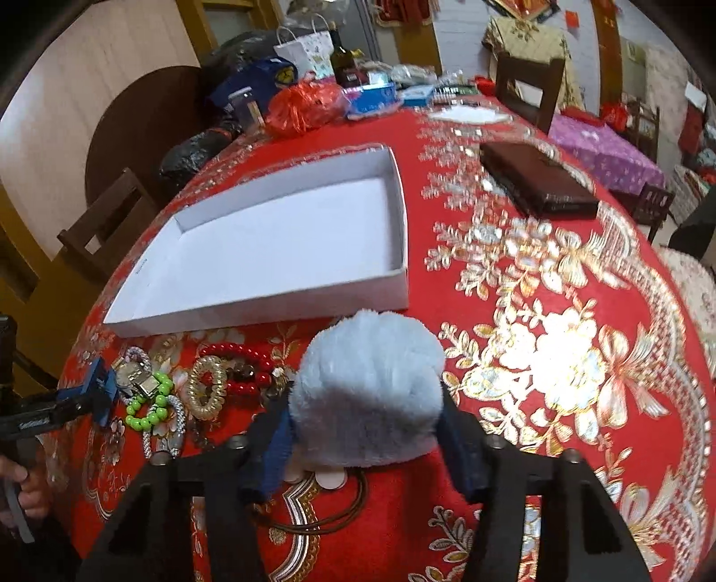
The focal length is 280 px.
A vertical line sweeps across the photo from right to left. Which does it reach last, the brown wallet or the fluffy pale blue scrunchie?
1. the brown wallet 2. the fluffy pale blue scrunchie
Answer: 2
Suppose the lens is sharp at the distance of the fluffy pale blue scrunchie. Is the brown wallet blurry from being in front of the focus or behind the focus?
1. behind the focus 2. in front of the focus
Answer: 1
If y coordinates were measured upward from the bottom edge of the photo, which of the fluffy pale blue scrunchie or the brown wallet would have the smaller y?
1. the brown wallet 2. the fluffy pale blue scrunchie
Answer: 2
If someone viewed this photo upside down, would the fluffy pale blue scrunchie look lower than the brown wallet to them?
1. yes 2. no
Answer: 2
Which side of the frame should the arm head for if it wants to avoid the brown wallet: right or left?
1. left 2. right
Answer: 1
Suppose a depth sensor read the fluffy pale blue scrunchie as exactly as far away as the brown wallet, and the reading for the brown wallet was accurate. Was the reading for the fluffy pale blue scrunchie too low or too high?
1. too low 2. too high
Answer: 2
